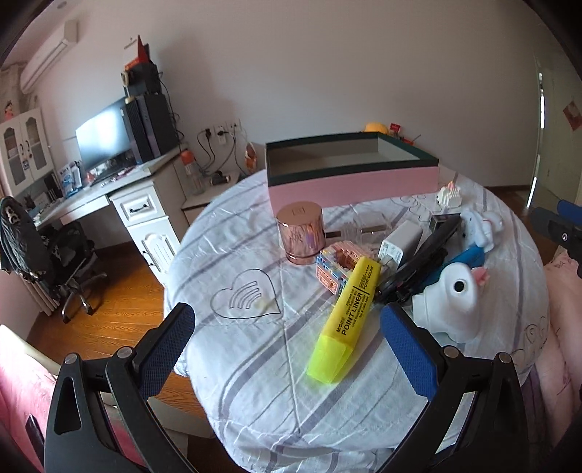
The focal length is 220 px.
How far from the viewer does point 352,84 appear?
1133 mm

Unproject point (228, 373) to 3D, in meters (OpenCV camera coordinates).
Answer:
(-0.043, 0.102, 0.146)

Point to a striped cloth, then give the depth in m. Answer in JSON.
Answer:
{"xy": [254, 381], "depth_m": 0.138}

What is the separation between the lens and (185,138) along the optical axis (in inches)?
49.56

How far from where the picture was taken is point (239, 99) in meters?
1.160

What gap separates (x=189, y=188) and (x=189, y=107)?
21.26 inches

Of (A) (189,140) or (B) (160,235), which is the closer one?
(B) (160,235)

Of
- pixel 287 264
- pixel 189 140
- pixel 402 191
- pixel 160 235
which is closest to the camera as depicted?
pixel 287 264

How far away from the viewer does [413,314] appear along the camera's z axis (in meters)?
0.144

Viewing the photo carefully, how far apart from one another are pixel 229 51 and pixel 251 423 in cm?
155.3

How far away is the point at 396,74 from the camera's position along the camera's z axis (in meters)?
1.067

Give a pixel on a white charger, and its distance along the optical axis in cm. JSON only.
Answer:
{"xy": [400, 243], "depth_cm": 18.0}

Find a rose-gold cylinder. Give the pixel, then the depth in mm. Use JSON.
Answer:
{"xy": [299, 233], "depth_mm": 214}

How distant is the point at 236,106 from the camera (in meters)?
1.185

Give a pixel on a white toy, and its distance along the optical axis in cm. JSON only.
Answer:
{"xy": [454, 302], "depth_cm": 11.2}

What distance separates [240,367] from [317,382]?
0.059m

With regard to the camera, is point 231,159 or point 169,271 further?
point 231,159

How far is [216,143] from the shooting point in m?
1.294

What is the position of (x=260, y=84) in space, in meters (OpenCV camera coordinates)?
(-0.155, -0.936, 1.118)

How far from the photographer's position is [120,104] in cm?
92.0

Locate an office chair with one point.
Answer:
(54, 262)

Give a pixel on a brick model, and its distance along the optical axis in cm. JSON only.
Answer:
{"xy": [335, 269], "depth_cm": 18.7}

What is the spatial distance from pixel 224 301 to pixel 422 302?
17.1cm
